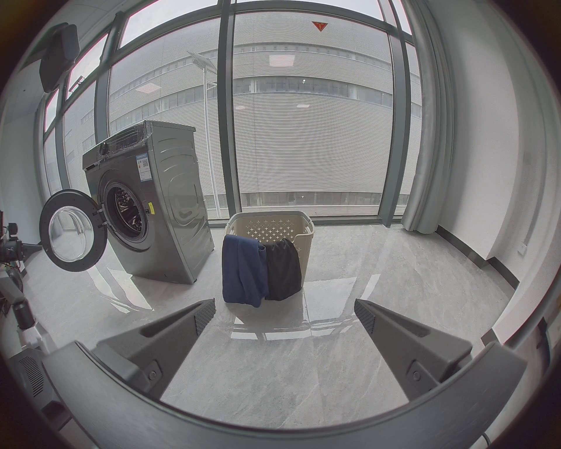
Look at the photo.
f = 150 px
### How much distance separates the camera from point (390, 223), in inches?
53.6

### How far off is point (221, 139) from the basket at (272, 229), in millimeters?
769

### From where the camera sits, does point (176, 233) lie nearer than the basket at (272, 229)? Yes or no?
yes

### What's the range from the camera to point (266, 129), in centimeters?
109.9

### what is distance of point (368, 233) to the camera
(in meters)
1.284

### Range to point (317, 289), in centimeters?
76.0

